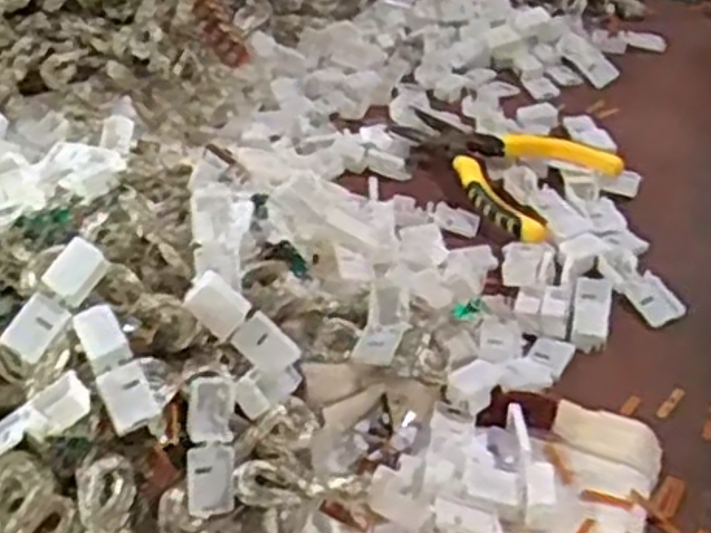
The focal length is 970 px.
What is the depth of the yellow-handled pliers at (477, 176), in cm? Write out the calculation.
Opposite edges: (388, 129), (624, 164)
True size parallel to the image plane ≈ 16.0 cm
Size in pixels = √((624 − 388)² + (164 − 129)²) = 239 px
Depth = focal length × true size / size in pixels = 970 × 16.0 / 239 = 64.9 cm
